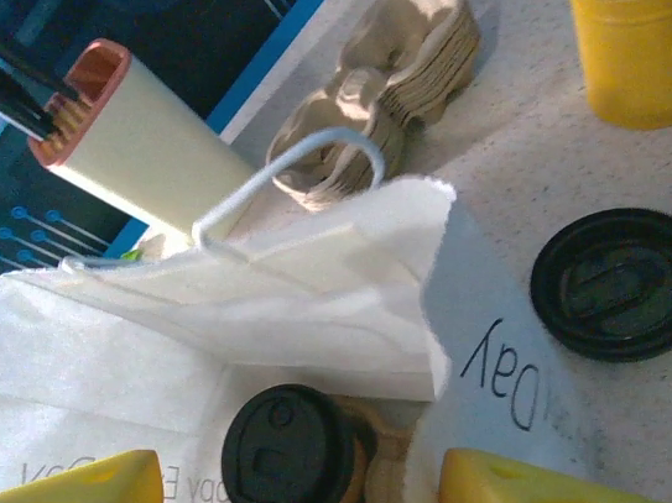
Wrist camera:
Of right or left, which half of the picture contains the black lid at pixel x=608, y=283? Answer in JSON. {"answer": "right"}
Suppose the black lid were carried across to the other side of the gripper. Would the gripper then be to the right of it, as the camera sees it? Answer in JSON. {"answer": "yes"}
